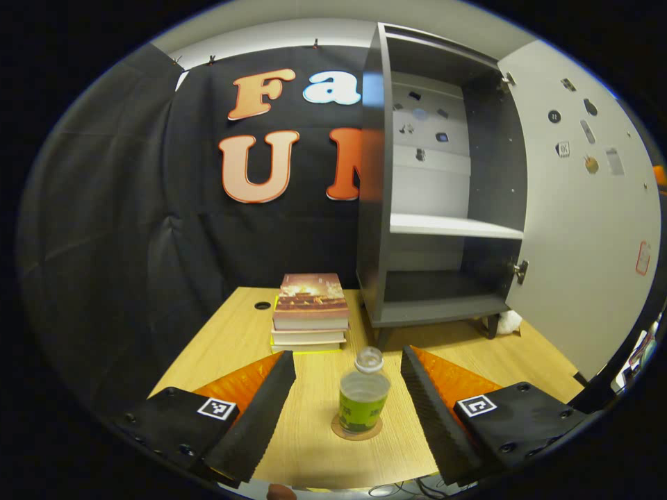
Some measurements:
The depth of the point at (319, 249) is 85.8 centimetres.
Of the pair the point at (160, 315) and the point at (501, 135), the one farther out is the point at (160, 315).
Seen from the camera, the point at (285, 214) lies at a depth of 82.8 centimetres.
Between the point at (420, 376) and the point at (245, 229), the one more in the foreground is the point at (420, 376).
